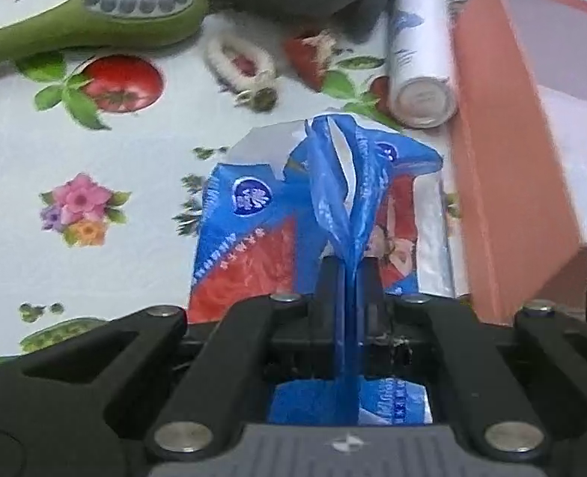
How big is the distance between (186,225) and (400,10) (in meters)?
0.32

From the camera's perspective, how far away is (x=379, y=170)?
16.9cm

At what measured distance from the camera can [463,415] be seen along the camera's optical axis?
0.07 m

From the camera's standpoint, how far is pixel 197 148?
1.311ft

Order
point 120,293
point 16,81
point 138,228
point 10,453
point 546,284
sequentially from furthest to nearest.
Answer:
point 16,81 → point 138,228 → point 120,293 → point 546,284 → point 10,453

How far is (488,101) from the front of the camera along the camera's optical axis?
0.41 m

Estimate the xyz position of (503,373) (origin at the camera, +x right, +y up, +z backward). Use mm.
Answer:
(29, -20, -75)

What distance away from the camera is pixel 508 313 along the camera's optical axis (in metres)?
0.33

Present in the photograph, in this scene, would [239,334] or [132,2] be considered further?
[132,2]

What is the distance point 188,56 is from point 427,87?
203 mm

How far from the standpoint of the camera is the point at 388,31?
0.53m

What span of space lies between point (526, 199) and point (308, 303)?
26.5cm

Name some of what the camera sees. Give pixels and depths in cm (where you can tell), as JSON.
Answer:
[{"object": "white spray can", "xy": [420, 60], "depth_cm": 44.7}, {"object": "red packet", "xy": [311, 49], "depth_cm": 45.7}, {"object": "small fluffy keyring", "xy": [244, 64]}, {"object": "pink box", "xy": [510, 150], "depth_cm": 36.5}, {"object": "blue plastic bag", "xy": [345, 187]}]

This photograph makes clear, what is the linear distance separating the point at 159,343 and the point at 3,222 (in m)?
0.28

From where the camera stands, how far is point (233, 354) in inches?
3.40

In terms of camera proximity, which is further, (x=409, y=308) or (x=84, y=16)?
(x=84, y=16)

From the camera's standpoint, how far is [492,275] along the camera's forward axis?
35.6cm

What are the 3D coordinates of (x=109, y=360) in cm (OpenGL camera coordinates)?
(-3.0, -2.1, -8.8)
